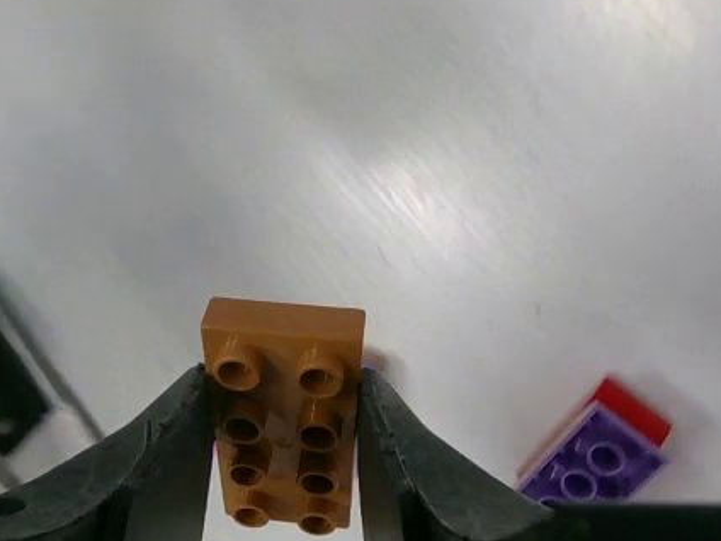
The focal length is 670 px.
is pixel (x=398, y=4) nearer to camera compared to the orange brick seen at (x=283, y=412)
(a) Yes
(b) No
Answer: b
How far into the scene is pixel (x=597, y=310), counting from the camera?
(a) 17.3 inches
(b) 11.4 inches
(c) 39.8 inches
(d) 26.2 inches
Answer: b
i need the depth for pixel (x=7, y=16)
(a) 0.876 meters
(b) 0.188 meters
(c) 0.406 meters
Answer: c
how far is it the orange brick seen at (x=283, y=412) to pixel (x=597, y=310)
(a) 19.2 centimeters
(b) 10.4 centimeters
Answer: a
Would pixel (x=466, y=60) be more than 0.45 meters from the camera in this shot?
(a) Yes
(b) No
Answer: b
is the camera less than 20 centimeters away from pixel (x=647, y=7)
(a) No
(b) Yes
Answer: a
